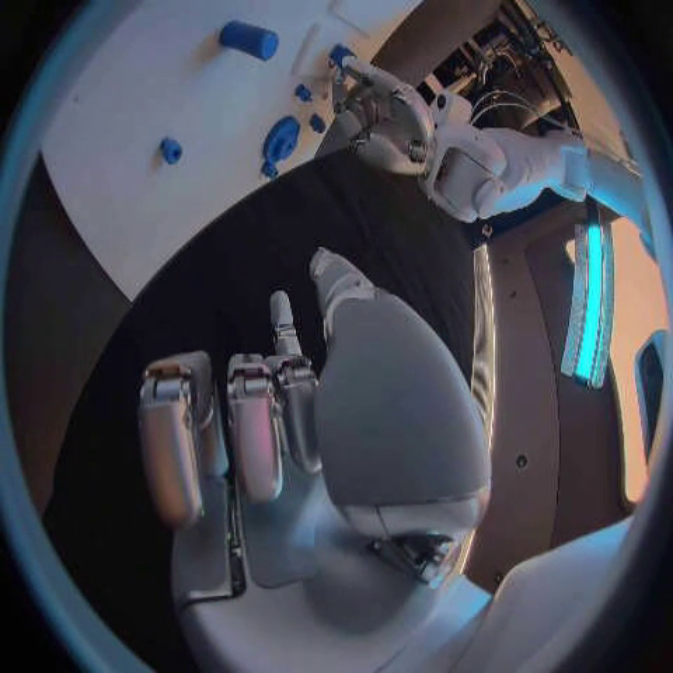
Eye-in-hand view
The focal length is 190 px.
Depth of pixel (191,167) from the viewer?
It's 0.116 metres away.
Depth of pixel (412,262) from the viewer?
It's 1.097 metres away.
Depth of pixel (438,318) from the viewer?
It's 1.158 metres away.
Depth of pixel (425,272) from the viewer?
It's 1.163 metres away.
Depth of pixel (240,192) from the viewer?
It's 0.232 metres away.
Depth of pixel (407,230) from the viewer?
It's 1.137 metres away.
